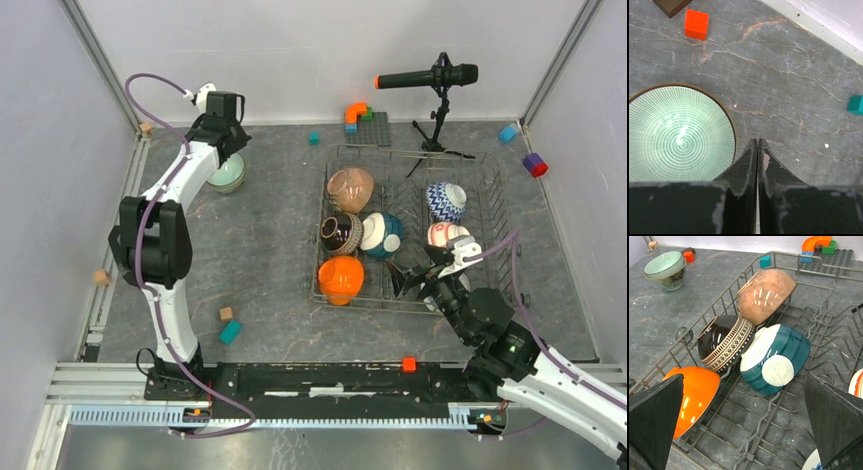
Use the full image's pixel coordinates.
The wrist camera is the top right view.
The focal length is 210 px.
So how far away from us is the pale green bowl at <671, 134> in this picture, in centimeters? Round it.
21 cm
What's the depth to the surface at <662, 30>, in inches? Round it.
11 in
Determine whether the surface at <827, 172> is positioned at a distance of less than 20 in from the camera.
yes
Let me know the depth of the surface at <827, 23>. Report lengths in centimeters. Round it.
32 cm
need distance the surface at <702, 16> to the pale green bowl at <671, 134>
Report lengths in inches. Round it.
6 in
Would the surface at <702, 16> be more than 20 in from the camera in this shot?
no
